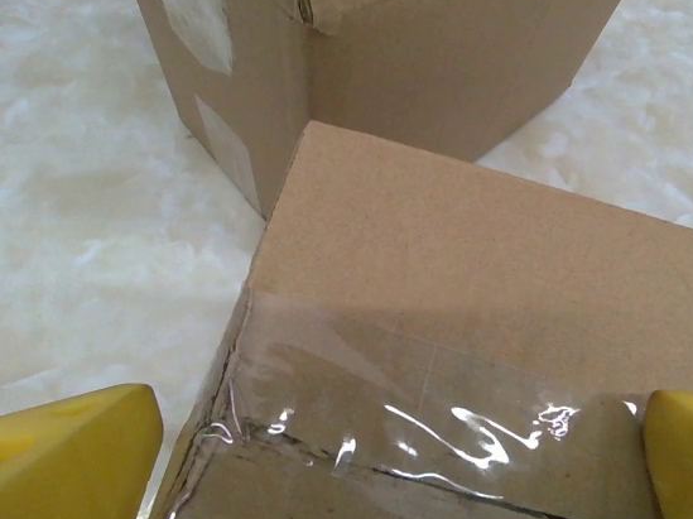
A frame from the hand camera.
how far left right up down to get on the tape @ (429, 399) 0.5 centimeters to the right and 1.0 centimeters up
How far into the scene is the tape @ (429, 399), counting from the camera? 8.4 centimeters
